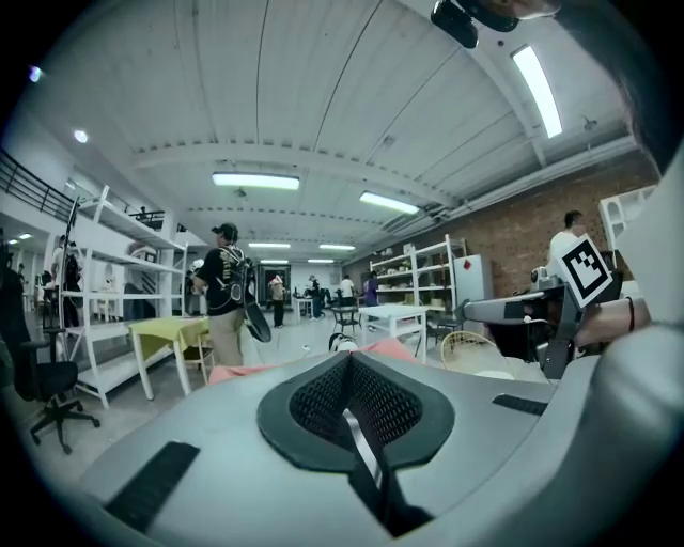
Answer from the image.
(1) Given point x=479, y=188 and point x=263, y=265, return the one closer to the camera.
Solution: Point x=479, y=188 is closer to the camera.
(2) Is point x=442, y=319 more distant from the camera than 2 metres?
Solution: yep
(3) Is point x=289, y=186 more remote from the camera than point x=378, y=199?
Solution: nope
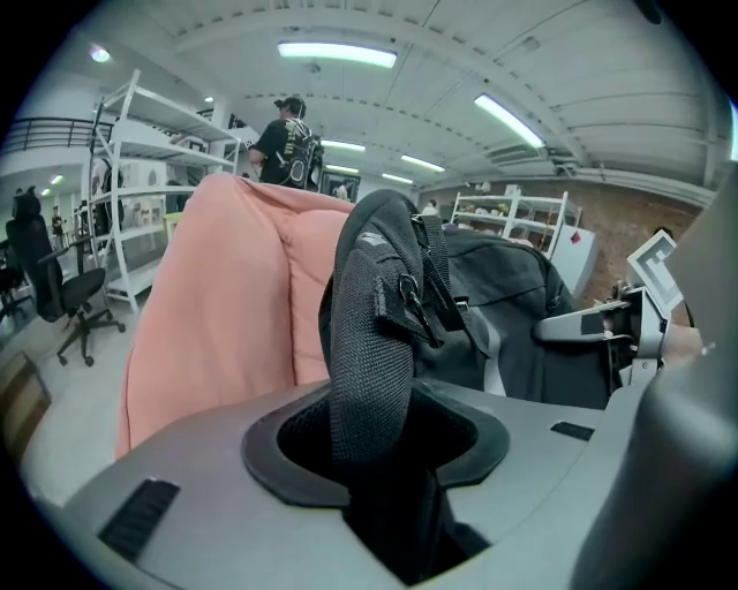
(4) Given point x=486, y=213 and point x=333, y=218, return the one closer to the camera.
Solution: Point x=333, y=218 is closer to the camera.
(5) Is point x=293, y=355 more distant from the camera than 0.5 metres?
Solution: nope
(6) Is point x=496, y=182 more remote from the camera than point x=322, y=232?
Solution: yep
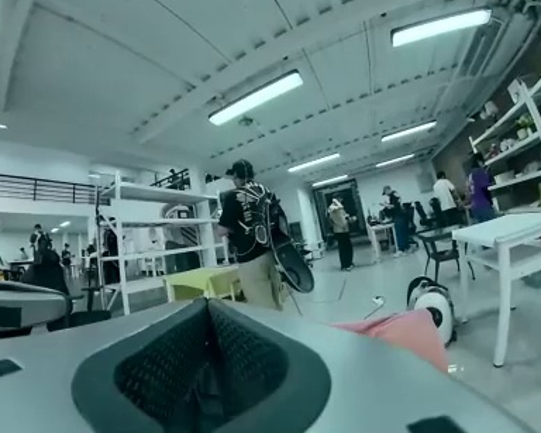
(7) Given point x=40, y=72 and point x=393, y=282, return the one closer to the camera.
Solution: Point x=40, y=72 is closer to the camera.
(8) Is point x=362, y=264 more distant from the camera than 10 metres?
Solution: nope
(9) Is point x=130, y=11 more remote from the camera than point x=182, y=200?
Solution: nope
